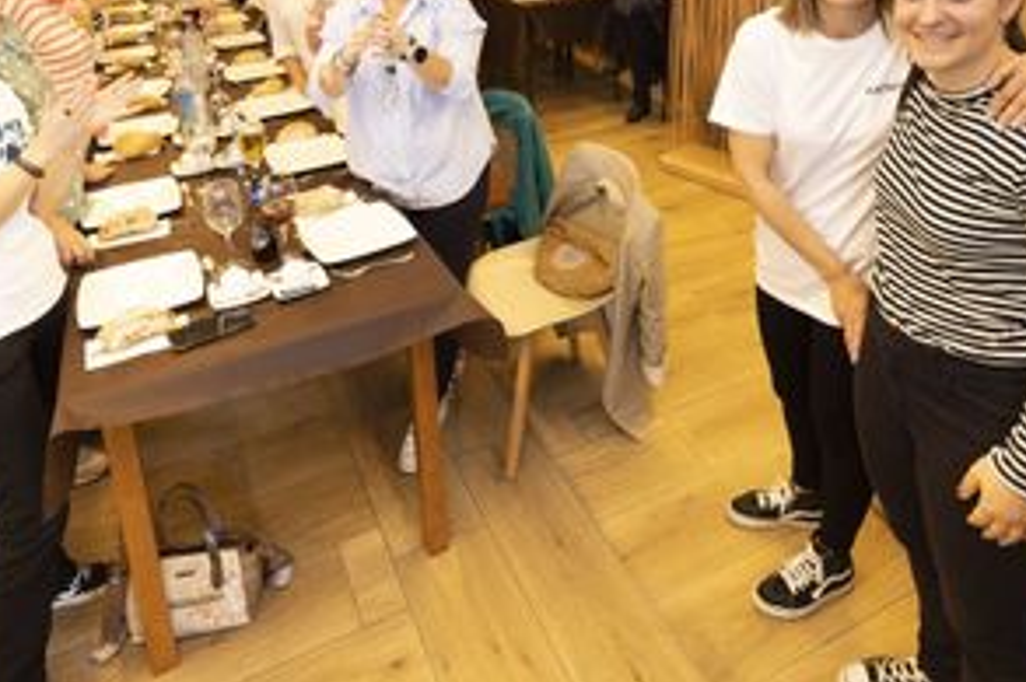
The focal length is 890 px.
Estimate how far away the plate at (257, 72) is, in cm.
390.8
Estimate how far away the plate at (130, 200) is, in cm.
254.9
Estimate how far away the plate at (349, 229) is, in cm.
223.4
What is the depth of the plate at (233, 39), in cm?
468.4
